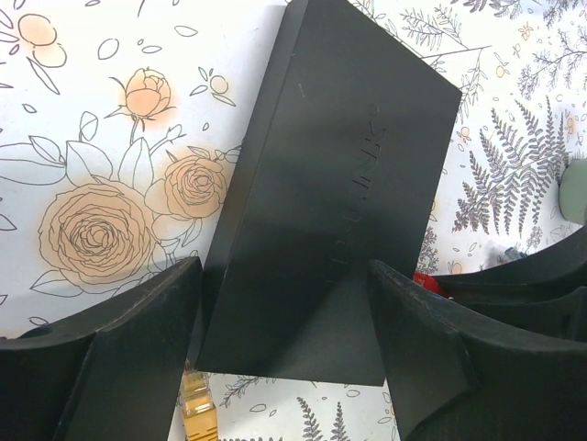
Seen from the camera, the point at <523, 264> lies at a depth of 0.154 m.
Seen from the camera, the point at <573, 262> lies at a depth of 0.124 m.
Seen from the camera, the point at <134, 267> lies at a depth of 0.141 m.
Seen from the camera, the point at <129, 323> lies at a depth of 0.084 m.
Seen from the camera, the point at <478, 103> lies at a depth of 0.236 m.
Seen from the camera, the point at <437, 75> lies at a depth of 0.170 m.
